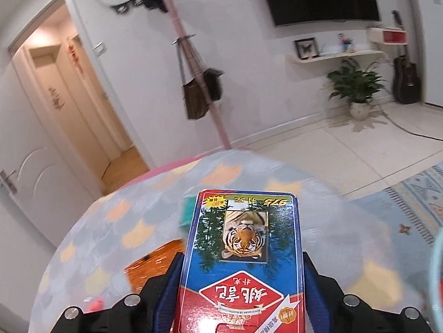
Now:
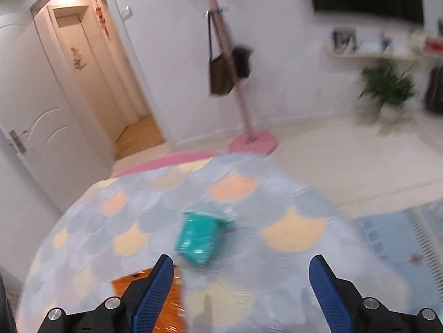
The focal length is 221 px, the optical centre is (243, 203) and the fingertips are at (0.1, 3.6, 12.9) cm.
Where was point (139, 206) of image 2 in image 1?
[142, 207]
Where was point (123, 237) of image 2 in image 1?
[130, 234]
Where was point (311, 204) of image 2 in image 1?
[288, 174]
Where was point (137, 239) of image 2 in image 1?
[144, 232]
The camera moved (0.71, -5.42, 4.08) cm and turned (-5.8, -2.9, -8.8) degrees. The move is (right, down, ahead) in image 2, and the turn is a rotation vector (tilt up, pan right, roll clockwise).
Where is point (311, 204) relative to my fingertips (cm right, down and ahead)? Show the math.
In image 1: (288, 174)
Lens distortion: small
Corrected for the turn = (288, 174) rotated by (5.8, 2.9, 8.8) degrees = (306, 159)
Disparity in y = 159 - 204 = -45 px
Pixels from centre = 159 - 203 = -44 px
Depth = (focal length * move down - pixels from centre * move ahead) / disparity = (221 * (-5.42) - (-44) * 4.08) / (-45) = (-1197.82 - (-179.52)) / (-45) = -1018.3 / (-45) = 22.6 cm
Right of the camera ≈ 7.2 cm
Down from the camera ≈ 0.1 cm
From the fingertips = (right, down, depth) - fingertips = (7.2, 0.1, 22.6) - (0.1, 3.6, 12.9) = (7.1, -3.5, 9.7) cm
Is that point where the fingertips would close? no
